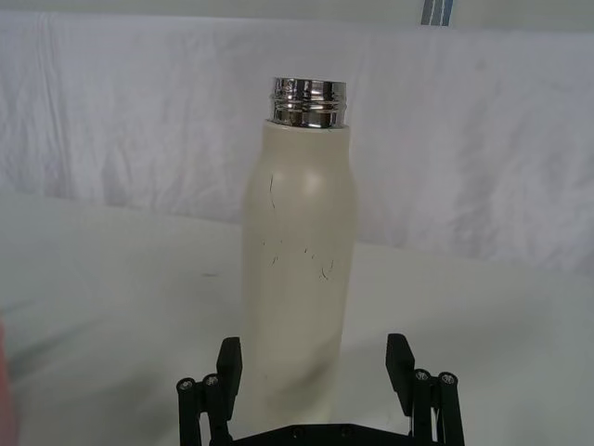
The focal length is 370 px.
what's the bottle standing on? It's standing on a white tabletop-like surface.
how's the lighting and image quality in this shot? The lighting is dim and the image is a bit soft and low-contrast.
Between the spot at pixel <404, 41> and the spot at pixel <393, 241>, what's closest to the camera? The spot at pixel <404, 41>
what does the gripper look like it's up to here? Probably approaching the bottle to grasp it.
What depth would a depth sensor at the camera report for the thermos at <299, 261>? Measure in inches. ~7.1 inches
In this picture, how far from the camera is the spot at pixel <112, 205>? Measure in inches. ~27.7 inches
